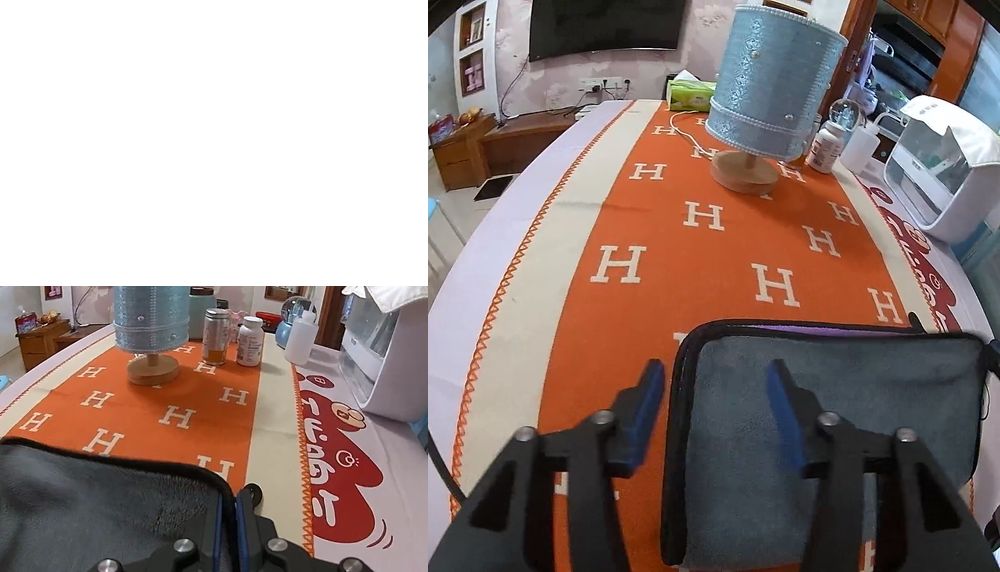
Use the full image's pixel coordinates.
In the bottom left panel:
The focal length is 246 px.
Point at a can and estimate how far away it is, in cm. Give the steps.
Pixel: (215, 337)
Edge pixels: (202, 335), (229, 338)
Apparent size = √((229 − 202)² + (338 − 335)²) = 27 px
Actual size ≈ 5.4 cm
Distance = focal length × actual size / apparent size = 246 × 5.4 / 27 = 49.2 cm
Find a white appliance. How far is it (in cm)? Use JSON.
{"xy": [400, 345], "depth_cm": 31.0}
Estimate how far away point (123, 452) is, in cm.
28.1
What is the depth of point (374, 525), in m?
0.23
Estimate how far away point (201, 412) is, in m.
0.36
